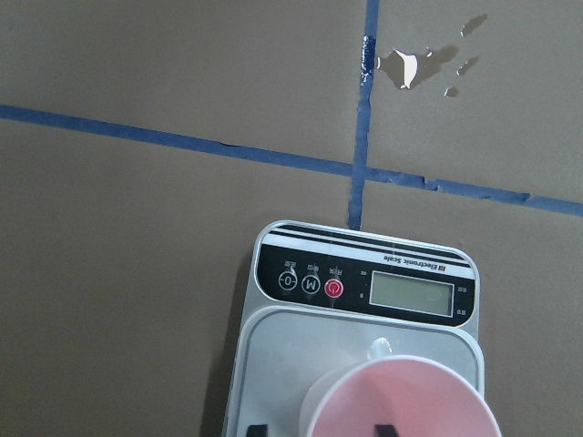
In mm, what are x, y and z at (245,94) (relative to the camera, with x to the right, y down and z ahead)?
(-34, -93, 311)

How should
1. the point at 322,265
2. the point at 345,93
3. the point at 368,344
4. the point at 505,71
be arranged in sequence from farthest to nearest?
the point at 505,71 > the point at 345,93 > the point at 322,265 > the point at 368,344

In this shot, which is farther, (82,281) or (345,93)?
(345,93)

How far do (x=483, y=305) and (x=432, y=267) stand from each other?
0.181ft

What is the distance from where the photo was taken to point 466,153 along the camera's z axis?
321mm

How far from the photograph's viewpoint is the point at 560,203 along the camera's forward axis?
32.0 cm

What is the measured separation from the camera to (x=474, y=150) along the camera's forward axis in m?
0.32

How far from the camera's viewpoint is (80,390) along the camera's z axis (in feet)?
0.83

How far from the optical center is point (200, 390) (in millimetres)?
262

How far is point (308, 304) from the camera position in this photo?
0.26m

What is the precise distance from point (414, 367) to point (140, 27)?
297 mm

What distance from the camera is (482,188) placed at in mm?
316

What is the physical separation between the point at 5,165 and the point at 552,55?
42.6 cm

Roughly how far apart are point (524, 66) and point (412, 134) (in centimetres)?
12.0

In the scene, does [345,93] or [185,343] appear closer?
[185,343]

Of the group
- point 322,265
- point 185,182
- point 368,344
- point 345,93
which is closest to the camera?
point 368,344

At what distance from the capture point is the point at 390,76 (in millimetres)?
329

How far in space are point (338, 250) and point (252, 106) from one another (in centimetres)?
12.4

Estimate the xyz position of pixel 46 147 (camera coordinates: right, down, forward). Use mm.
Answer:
(-166, -50, 287)

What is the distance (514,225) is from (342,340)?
16.4 cm

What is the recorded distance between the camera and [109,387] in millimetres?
257

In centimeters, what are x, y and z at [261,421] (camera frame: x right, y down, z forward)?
(-1.6, 11.0, 23.2)

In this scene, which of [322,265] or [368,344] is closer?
[368,344]
